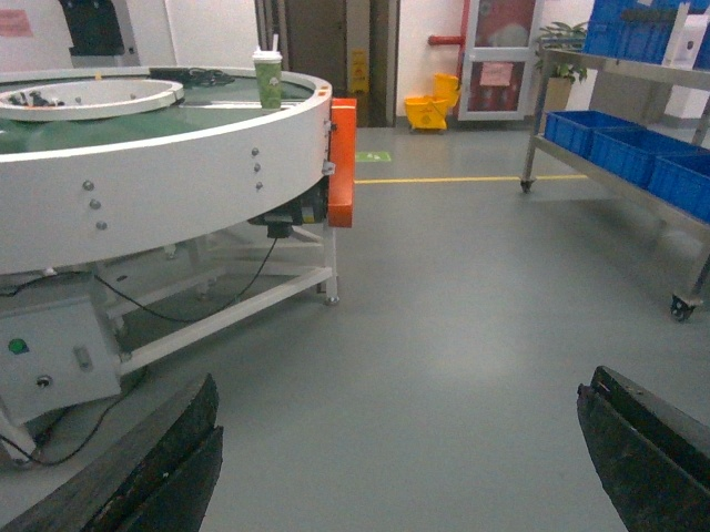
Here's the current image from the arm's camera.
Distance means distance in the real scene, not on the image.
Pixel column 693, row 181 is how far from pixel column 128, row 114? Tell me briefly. Roughly 2.07 m in a straight line.
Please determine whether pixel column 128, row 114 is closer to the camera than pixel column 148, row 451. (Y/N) N
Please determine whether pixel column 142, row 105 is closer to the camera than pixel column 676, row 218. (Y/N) Y
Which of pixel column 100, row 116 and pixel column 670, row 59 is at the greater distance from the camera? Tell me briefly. Pixel column 670, row 59 is deeper.
